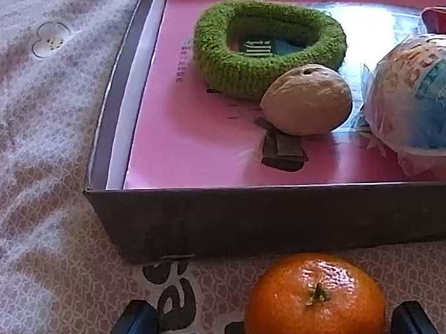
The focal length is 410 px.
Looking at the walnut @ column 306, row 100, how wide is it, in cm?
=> I'd estimate 3.3 cm.
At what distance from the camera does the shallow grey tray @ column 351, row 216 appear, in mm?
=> It's roughly 124 mm from the lens.
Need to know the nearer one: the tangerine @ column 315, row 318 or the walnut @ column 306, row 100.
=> The tangerine, it seems.
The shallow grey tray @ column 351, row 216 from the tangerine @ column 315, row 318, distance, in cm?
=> About 3.8 cm, straight-line.
